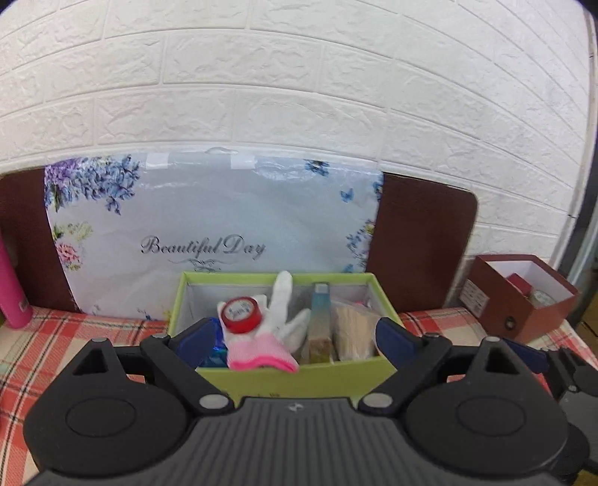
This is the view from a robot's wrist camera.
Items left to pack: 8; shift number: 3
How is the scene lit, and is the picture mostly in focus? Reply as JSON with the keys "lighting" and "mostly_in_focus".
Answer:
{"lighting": "bright", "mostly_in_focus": true}
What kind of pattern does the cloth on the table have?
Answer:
The cloth has a plaid pattern.
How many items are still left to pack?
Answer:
There are 8 items left to pack.
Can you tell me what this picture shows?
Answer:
A dark gripper reaches toward an open box holding a glove, a roll of tape and other items on a cloth-covered table, with a brown box to the right and a white wall behind.
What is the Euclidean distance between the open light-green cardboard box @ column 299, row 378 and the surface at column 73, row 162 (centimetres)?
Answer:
Around 39.7 cm.
